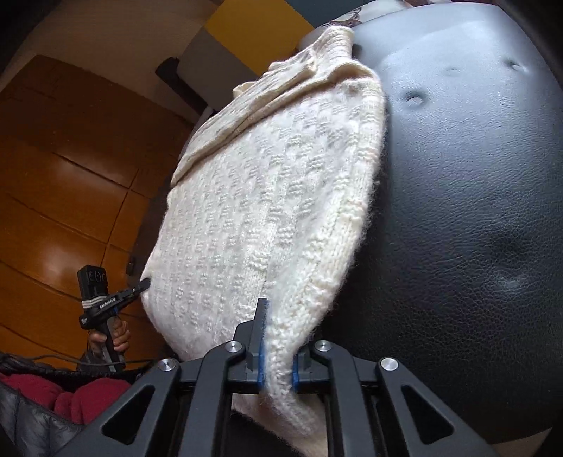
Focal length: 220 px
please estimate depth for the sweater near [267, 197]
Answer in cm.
~18.9 centimeters.

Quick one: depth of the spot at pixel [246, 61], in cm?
~75.4 centimeters.

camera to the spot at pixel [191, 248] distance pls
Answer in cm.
~25.6 centimeters.

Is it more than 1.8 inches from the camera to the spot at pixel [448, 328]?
Yes.

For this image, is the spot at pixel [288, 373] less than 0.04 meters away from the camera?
No.

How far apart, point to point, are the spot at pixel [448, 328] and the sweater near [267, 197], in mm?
~168 millimeters.

